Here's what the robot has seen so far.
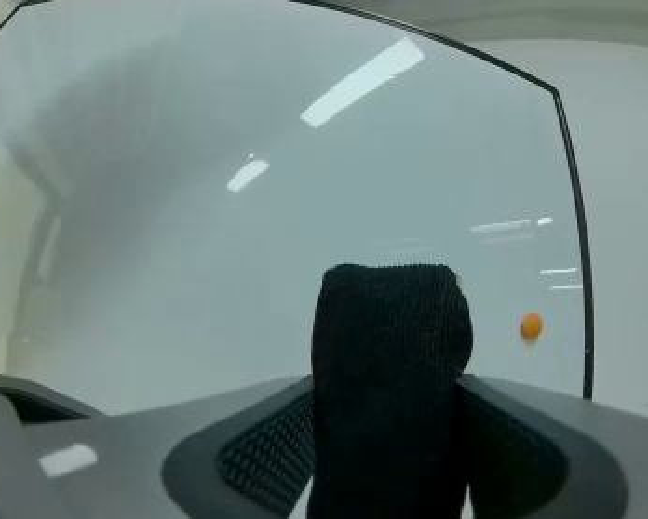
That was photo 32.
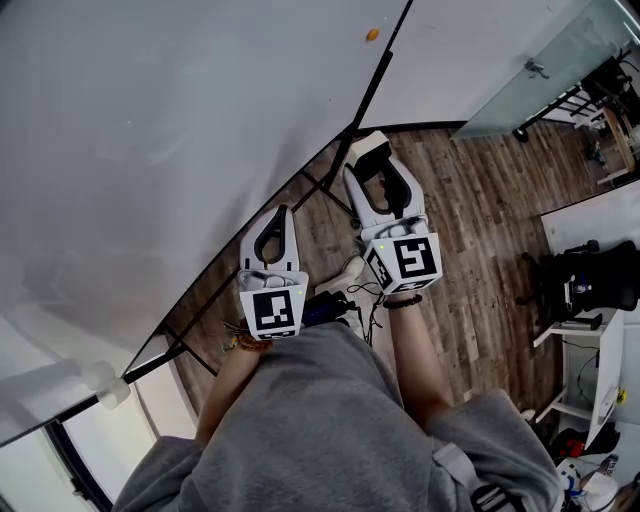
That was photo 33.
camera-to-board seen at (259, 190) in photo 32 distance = 282 mm.
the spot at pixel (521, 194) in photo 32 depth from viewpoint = 312 mm.
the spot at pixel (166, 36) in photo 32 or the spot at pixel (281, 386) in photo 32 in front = The spot at pixel (281, 386) in photo 32.
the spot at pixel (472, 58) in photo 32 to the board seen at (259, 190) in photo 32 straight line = 423 mm.
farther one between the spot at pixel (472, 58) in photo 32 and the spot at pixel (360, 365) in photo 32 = The spot at pixel (472, 58) in photo 32.
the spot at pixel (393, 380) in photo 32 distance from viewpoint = 79 mm.
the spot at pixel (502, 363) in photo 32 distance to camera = 262 mm.
